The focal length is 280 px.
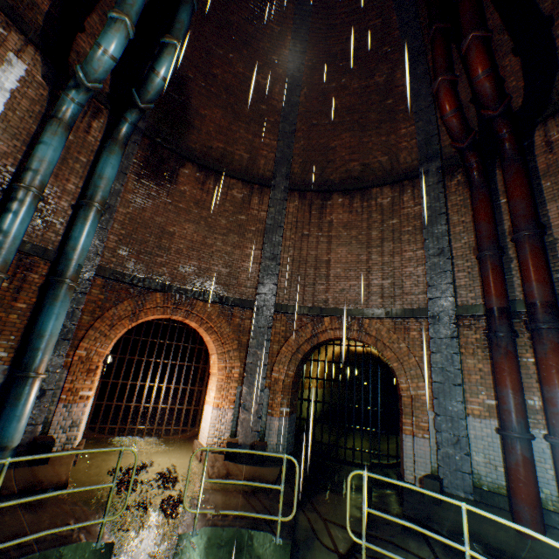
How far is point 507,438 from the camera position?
19.2 ft

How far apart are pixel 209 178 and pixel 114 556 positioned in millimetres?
10249

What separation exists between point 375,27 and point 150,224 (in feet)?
35.9

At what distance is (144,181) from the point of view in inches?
359

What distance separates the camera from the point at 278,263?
33.0 feet

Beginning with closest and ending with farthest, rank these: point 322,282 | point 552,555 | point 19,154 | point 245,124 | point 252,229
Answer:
point 552,555 < point 19,154 < point 322,282 < point 252,229 < point 245,124

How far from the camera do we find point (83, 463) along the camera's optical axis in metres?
7.06

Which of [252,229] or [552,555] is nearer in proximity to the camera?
[552,555]

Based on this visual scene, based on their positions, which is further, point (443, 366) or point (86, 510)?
point (443, 366)

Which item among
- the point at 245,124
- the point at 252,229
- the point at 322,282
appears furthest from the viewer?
the point at 245,124

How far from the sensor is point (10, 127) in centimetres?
648

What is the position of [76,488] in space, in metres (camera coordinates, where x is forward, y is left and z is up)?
(4.11, 2.99, -3.08)

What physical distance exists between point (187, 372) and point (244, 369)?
920cm

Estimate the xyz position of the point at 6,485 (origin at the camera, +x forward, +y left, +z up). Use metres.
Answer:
(5.19, 5.07, -3.82)

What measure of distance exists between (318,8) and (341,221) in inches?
321

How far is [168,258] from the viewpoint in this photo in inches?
359

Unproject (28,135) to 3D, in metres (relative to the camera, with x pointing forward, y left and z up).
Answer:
(6.80, 6.11, 3.49)

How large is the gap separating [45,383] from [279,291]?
6739 mm

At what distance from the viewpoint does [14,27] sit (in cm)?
656

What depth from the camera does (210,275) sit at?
9.60 metres

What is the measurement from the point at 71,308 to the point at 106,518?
481cm

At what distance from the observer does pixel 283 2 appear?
415 inches
